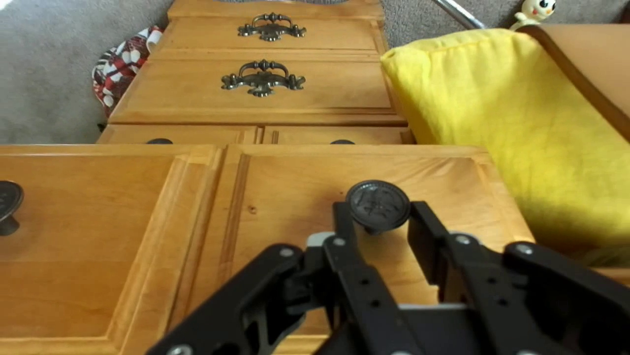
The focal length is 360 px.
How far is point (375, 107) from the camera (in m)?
0.437
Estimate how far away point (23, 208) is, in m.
0.182
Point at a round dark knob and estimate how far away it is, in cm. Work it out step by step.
Pixel: (12, 193)
Endpoints: (11, 182), (11, 233)
Size in the image = 233 - 182 = 51 px
Physical size ≈ 2.5 cm
Distance from the camera = focal length × physical size / size in the image = 360 × 2.5 / 51 = 17.6 cm
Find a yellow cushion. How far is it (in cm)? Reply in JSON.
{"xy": [488, 96], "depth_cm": 31.3}
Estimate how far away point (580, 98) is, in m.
0.303
